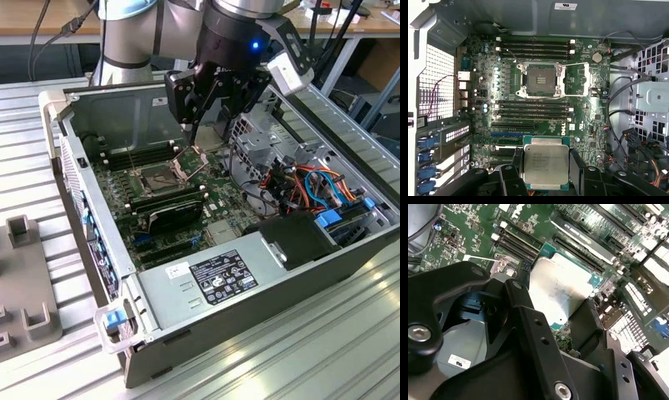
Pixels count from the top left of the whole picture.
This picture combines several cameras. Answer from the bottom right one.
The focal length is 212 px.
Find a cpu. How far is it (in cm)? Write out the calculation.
Position in the image: (566, 275)
Edges: (533, 267), (578, 306)
Span in the image = sqrt((578 - 533)^2 + (306 - 267)^2) = 60 px
Physical span ≈ 4.4 cm
Depth = focal length * physical span / span in the image = 212 * 4.4 / 60 = 15.5 cm
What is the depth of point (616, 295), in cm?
35.5
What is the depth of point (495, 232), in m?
0.282
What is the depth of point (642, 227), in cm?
29.0
